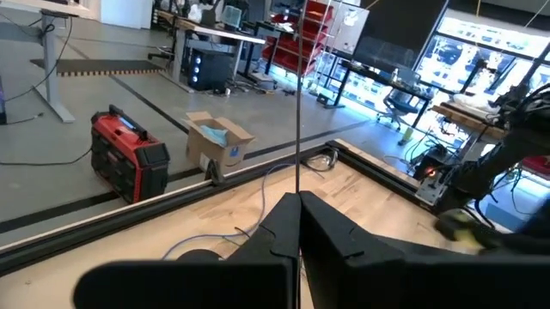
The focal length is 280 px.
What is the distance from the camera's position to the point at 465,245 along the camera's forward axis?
2.057 ft

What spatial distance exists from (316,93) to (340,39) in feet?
3.23

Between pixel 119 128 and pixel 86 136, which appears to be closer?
pixel 119 128

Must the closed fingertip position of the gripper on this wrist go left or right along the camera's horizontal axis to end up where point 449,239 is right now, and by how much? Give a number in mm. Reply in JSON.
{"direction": "right", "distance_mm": 387}

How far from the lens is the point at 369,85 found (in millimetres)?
4658

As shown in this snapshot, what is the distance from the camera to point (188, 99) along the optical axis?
10.524ft

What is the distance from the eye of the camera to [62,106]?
2.16 metres

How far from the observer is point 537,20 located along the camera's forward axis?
3.62 m

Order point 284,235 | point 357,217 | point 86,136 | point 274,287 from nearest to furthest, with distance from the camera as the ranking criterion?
point 274,287, point 284,235, point 357,217, point 86,136

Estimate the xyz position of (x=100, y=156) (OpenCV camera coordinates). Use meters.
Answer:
(-0.997, -0.001, 1.558)

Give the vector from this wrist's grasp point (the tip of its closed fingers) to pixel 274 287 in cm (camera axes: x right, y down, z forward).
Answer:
(-1.0, -0.2, -7.4)

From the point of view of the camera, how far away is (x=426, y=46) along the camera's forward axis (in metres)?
4.26

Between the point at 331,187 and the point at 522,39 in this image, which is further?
the point at 522,39

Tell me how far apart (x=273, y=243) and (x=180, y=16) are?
12.392 feet

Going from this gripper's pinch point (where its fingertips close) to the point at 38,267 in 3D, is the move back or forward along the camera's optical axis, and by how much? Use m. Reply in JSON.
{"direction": "forward", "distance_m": 0.203}

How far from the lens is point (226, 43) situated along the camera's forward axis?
3770mm

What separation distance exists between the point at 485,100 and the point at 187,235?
274.6 cm

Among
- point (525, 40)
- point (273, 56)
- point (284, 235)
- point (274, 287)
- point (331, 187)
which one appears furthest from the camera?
point (273, 56)

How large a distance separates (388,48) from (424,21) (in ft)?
2.01

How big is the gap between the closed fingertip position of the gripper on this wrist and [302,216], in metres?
0.02

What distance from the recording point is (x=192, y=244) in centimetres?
40.9

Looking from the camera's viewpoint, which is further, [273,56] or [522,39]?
[273,56]

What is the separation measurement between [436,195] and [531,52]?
14.536ft

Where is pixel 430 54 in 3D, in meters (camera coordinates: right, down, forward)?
(2.388, -1.587, 4.275)

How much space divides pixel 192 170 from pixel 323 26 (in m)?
3.84

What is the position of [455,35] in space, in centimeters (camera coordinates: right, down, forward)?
(265.6, -180.0, 408.4)

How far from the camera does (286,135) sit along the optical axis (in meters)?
3.14
